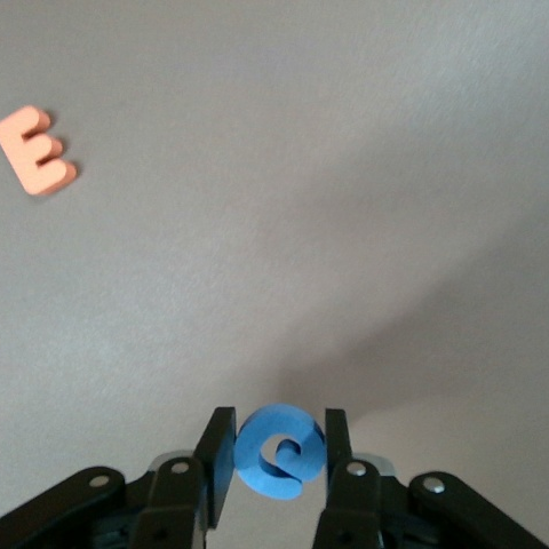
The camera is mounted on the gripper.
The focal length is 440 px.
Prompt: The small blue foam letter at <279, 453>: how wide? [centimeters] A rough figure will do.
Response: 3 centimeters

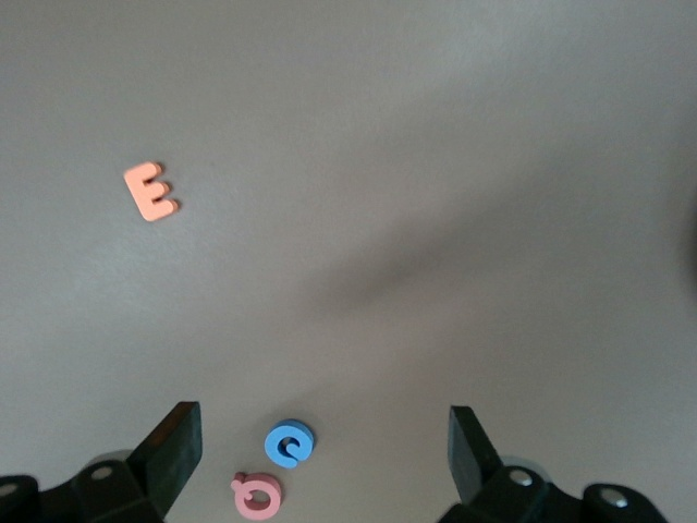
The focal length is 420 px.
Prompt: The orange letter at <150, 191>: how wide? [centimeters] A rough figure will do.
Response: 2 centimeters

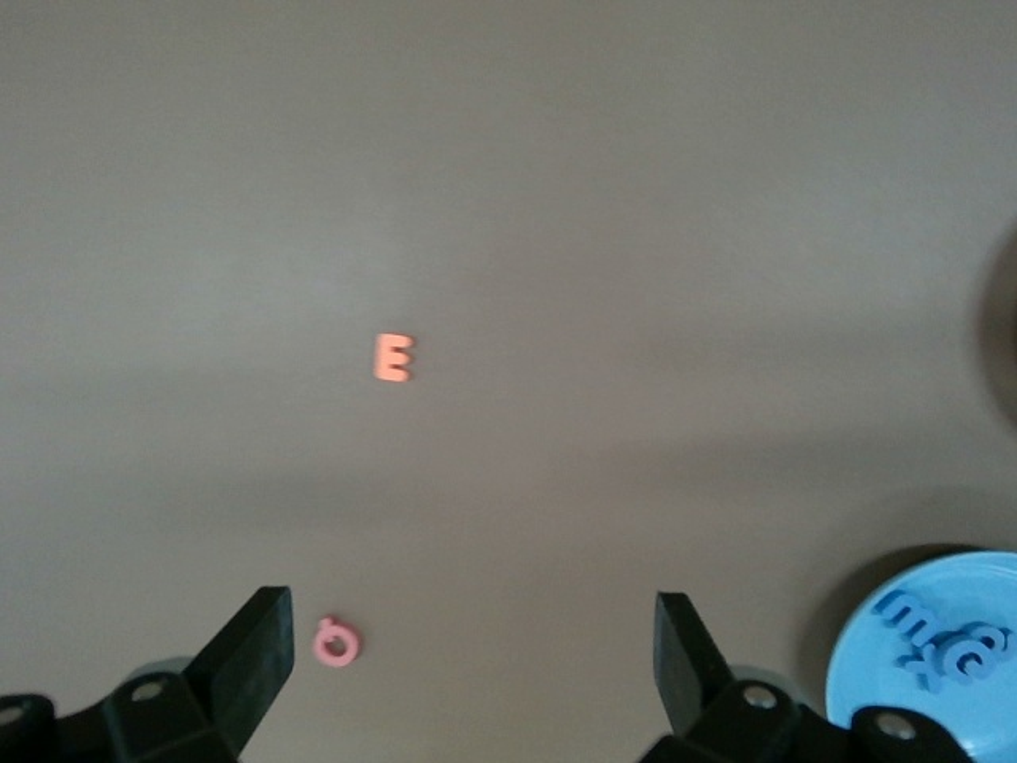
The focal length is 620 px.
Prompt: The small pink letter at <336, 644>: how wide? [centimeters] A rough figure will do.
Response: 3 centimeters

